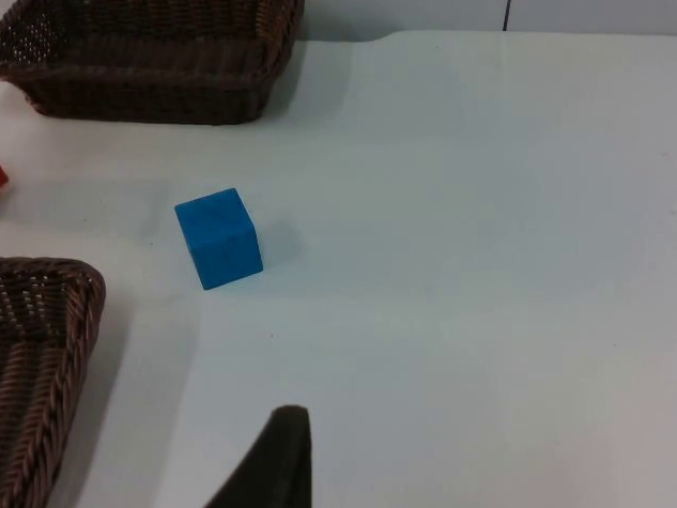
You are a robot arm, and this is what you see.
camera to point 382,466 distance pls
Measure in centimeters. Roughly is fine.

40

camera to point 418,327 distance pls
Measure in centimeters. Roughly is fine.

47

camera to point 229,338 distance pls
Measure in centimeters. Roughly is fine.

47

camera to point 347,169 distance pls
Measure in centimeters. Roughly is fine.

59

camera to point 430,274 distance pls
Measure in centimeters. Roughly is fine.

50

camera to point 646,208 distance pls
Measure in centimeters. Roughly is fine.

54

